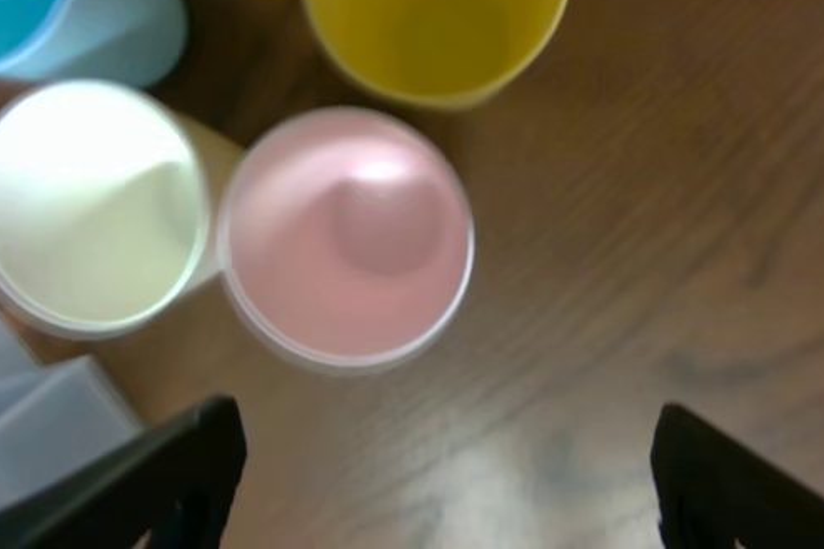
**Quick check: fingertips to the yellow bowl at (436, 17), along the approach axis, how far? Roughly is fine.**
0.18 m

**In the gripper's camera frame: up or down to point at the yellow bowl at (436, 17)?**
up

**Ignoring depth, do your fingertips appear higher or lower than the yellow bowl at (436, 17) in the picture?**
lower

